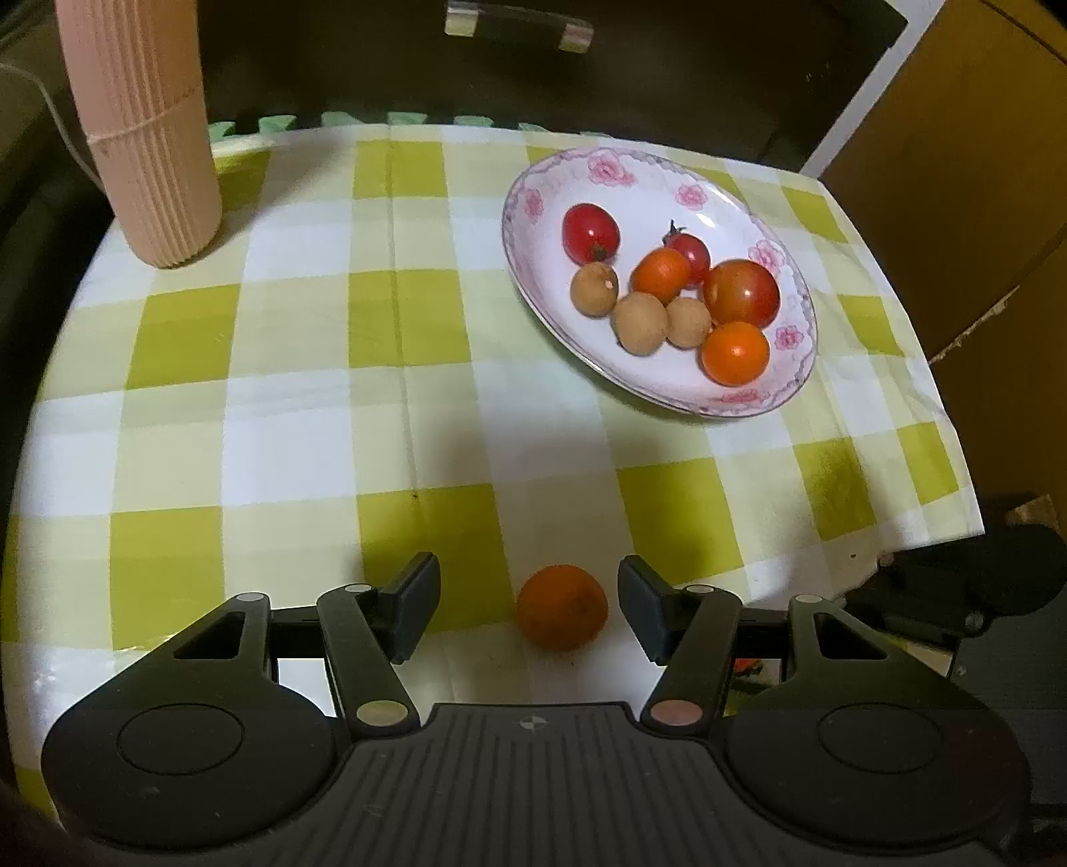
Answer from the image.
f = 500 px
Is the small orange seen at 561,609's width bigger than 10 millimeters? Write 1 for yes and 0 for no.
1
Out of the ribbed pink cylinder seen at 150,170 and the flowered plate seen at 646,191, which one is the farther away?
the flowered plate
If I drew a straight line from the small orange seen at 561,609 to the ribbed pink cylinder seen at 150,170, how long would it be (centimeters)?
about 24.7 centimeters
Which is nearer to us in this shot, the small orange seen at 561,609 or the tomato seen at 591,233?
the small orange
